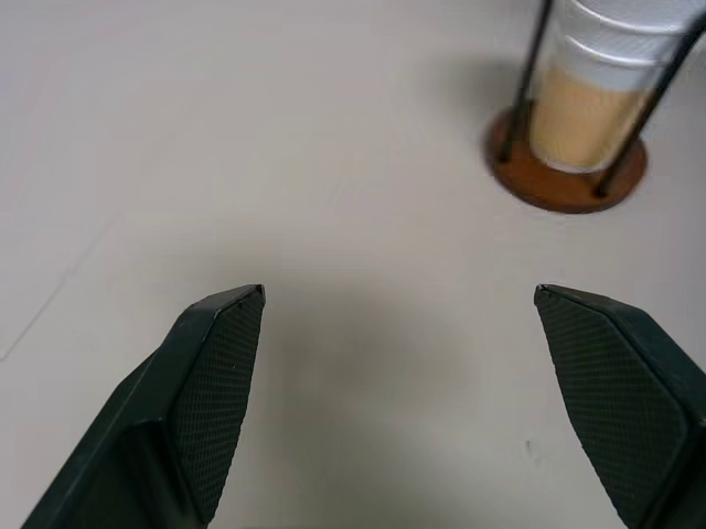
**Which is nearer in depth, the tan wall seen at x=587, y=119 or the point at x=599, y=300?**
The point at x=599, y=300

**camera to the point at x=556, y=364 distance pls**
0.094 m

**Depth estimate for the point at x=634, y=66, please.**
0.215 m

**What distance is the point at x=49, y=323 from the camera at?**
0.262 m

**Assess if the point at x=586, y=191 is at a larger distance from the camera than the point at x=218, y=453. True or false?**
True

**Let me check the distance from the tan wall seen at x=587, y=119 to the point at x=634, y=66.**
0.040 m

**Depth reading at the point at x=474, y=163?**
0.302 m

